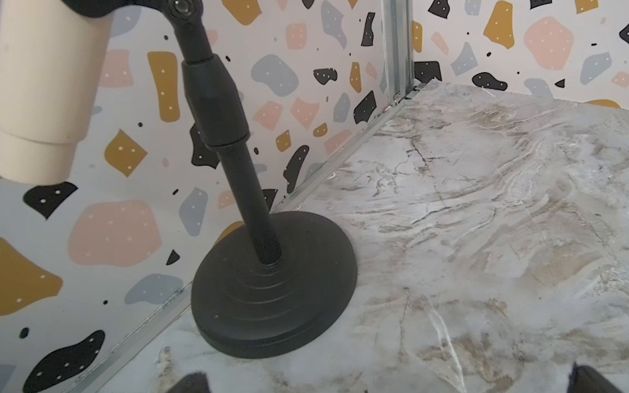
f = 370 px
Distance between the surface at (97, 248) and the surface at (133, 128) please
Use a full sentence. Answer: The vector from the surface at (97, 248) to the surface at (133, 128) has a length of 84 mm.
Work out how far the surface at (442, 191) is from the surface at (295, 314). Use a full sentence. Answer: Measured point to point, the surface at (442, 191) and the surface at (295, 314) are 165 mm apart.
Tell me the distance between the camera and the surface at (133, 128). Use a full sentence. Answer: From the lens, the surface at (133, 128) is about 297 mm away.
I'd like the distance from the camera to the black stand at pixel (275, 289). Use a full sentence. Answer: Looking through the camera, the black stand at pixel (275, 289) is about 249 mm away.
Depth reading at the surface at (295, 314)? Use a full sentence. Answer: The estimated depth of the surface at (295, 314) from the camera is 234 mm.
How much distance lies between the surface at (98, 6) and the black stand at pixel (275, 289), point to point? Use a full sentence. Answer: The vector from the surface at (98, 6) to the black stand at pixel (275, 289) has a length of 166 mm.
Distance from the surface at (456, 75) to the surface at (148, 185)? Use a full sentence. Answer: A straight line from the surface at (148, 185) to the surface at (456, 75) would be 410 mm long.
